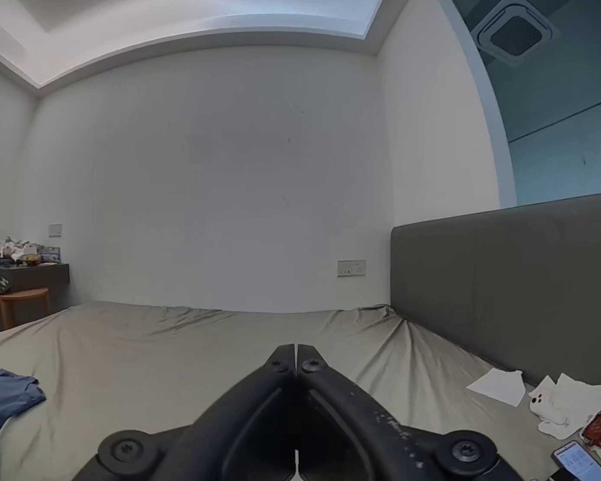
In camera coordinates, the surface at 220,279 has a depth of 1387 millimetres.
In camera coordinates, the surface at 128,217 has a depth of 1336 millimetres.
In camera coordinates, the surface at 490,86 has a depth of 661 millimetres.
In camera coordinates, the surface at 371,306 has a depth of 1459 millimetres.
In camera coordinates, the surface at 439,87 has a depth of 889 millimetres.
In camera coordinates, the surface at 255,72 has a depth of 1431 millimetres.
